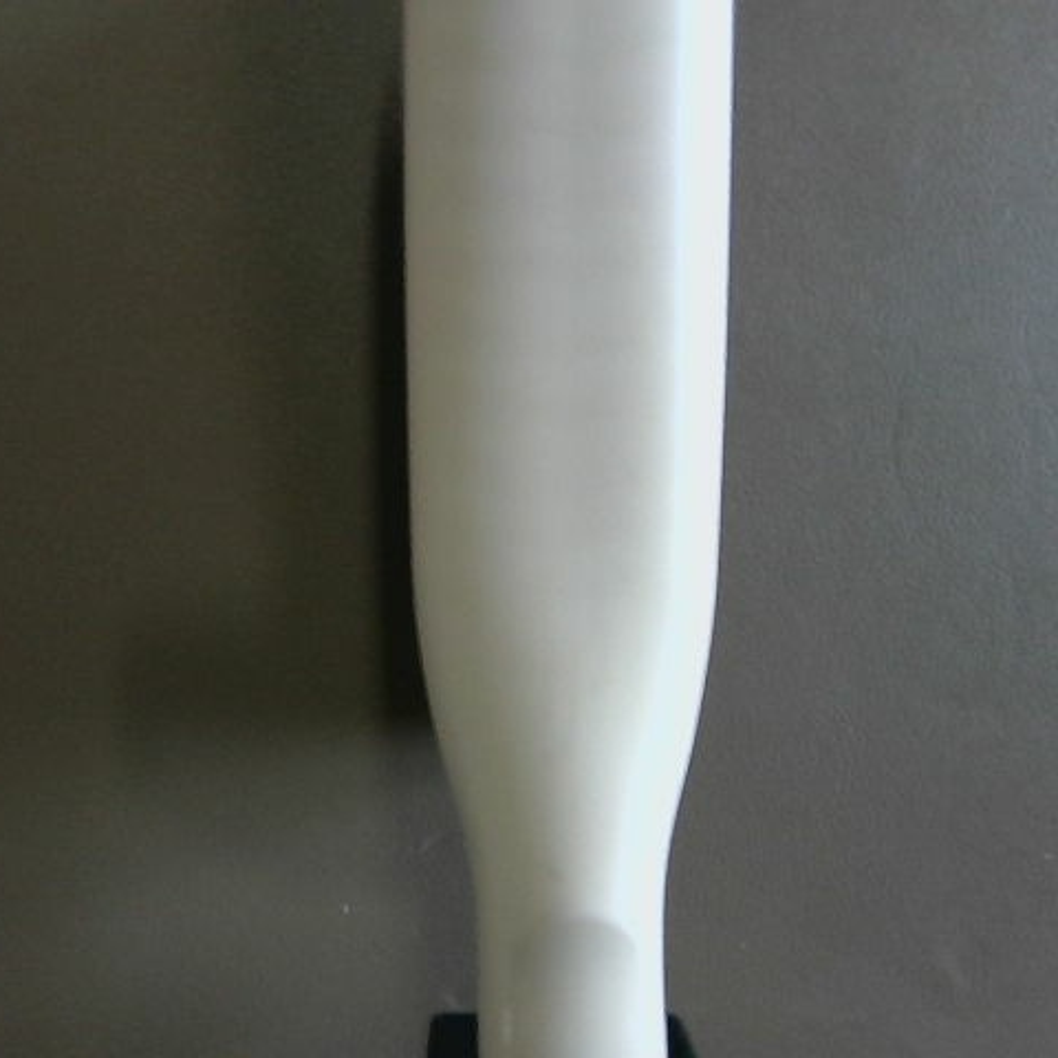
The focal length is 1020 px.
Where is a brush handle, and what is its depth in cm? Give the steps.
Position in the image: (567, 122)
Edge pixels: (413, 528), (717, 528)
Apparent size = 717 - 413 = 304 px
Actual size ~ 4.1 cm
Distance = focal length * actual size / apparent size = 1020 * 4.1 / 304 = 13.8 cm
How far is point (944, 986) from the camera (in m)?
0.186
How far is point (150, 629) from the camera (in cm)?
18.3
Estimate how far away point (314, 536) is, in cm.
18.1
